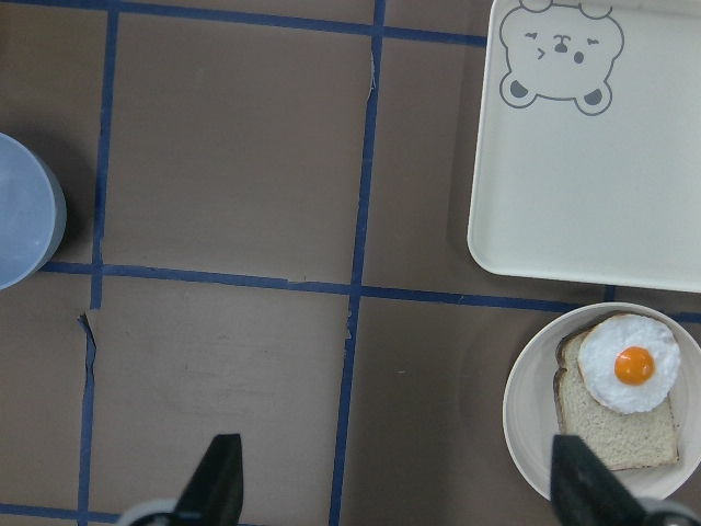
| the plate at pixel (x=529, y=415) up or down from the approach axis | down |
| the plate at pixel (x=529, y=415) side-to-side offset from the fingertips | right by 15 centimetres |
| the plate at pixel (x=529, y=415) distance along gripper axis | 31 centimetres |
